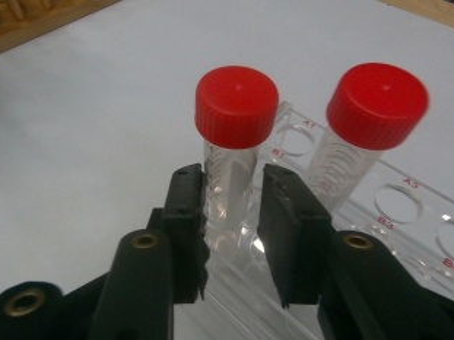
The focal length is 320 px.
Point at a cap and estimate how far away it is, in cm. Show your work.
Location: (237, 94)
Edge pixels: (237, 66), (237, 148)
Size in the image = 148 - 66 = 82 px
True size ~ 1.8 cm
Distance = focal length * true size / size in the image = 320 * 1.8 / 82 = 7.0 cm
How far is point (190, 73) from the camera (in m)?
0.278
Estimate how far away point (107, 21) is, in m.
0.329
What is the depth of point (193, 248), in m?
0.073
